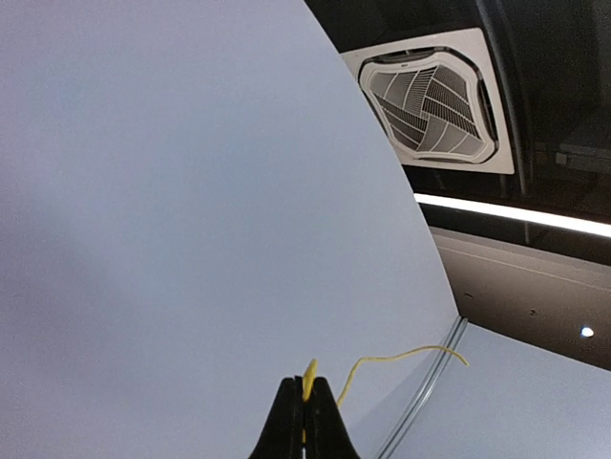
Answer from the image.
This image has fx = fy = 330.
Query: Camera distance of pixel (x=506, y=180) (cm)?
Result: 178.3 cm
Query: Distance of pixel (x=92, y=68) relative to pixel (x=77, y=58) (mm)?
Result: 16 mm
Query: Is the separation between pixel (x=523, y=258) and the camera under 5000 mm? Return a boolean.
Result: true
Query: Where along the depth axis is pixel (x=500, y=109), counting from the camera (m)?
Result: 1.352 m
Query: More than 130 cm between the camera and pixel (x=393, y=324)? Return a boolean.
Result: false
